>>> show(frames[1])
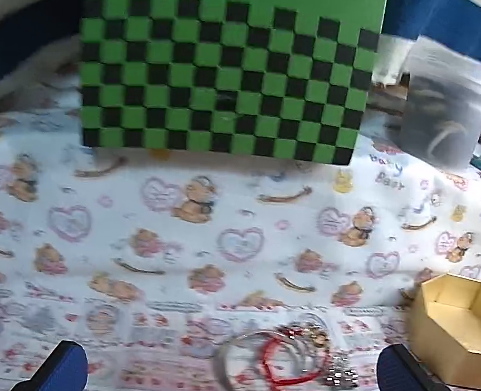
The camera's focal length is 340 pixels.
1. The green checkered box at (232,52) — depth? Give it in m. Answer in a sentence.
In this image, the depth of the green checkered box at (232,52) is roughly 0.181 meters.
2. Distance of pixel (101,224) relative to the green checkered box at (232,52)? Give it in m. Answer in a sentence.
As the crow flies, the green checkered box at (232,52) to pixel (101,224) is 0.152 meters.
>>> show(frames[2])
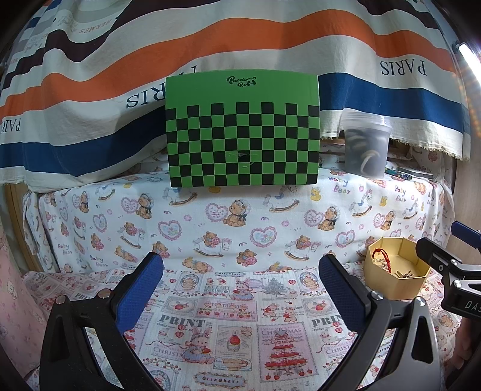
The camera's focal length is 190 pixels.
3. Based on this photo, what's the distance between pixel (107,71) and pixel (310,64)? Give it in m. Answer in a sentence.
The straight-line distance between pixel (107,71) and pixel (310,64) is 0.340 meters.
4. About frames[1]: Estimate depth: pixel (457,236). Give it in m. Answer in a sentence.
The photo places pixel (457,236) at a depth of 0.289 meters.
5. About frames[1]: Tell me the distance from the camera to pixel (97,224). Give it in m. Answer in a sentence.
Seen from the camera, pixel (97,224) lies at a depth of 0.238 meters.
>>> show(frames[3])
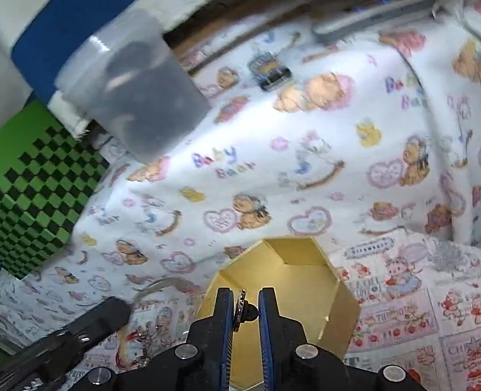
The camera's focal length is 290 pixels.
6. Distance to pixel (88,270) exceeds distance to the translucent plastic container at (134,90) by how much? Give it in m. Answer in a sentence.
Seen from the camera, pixel (88,270) lies further off than the translucent plastic container at (134,90) by about 0.116 meters.
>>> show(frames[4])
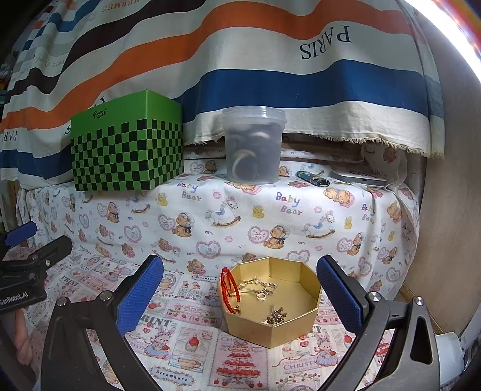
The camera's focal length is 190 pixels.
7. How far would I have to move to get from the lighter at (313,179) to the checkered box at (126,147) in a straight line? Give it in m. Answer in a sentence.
Between the lighter at (313,179) and the checkered box at (126,147), the distance is 0.262 meters.
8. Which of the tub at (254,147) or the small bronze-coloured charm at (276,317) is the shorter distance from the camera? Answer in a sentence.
The nearer to the camera, of the tub at (254,147) and the small bronze-coloured charm at (276,317), is the small bronze-coloured charm.
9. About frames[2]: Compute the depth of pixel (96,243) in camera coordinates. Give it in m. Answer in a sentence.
Looking through the camera, pixel (96,243) is about 0.251 meters away.
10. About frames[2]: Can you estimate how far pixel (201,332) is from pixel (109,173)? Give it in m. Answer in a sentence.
The vector from pixel (109,173) to pixel (201,332) has a length of 0.293 meters.
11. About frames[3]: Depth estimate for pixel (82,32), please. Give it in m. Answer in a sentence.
The distance from the camera to pixel (82,32) is 0.197 meters.
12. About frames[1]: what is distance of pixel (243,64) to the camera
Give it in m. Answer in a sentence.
The z-distance from the camera to pixel (243,64) is 0.184 meters.
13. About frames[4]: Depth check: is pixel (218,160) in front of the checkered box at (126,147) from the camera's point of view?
no
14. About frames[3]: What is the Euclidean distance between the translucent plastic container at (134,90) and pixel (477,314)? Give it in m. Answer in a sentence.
As the crow flies, the translucent plastic container at (134,90) to pixel (477,314) is 0.287 meters.
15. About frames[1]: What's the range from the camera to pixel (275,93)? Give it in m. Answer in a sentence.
Seen from the camera, pixel (275,93) lies at a depth of 0.194 meters.
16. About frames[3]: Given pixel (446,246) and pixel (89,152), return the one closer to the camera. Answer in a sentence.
Pixel (446,246) and pixel (89,152) differ in depth, and the closer of them is pixel (446,246).
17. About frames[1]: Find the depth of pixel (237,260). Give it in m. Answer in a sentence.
Pixel (237,260) has a depth from the camera of 0.267 meters.
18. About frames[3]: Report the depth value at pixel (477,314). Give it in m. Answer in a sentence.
The camera is separated from pixel (477,314) by 0.131 meters.
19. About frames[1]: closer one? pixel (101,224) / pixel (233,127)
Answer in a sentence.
Looking at pixel (101,224) and pixel (233,127), what sits nearer the lens is pixel (233,127).
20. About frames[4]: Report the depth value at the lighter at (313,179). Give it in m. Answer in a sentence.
The distance from the camera to the lighter at (313,179) is 0.252 meters.
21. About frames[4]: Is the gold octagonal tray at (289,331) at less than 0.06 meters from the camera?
no
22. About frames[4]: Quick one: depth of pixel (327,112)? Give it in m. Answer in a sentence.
The camera is separated from pixel (327,112) by 0.238 meters.
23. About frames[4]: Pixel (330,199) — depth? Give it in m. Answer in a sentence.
Along the camera's viewing axis, pixel (330,199) is 0.222 meters out.
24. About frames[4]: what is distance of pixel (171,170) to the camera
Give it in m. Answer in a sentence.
Relative to the camera, pixel (171,170) sits at a depth of 0.283 meters.
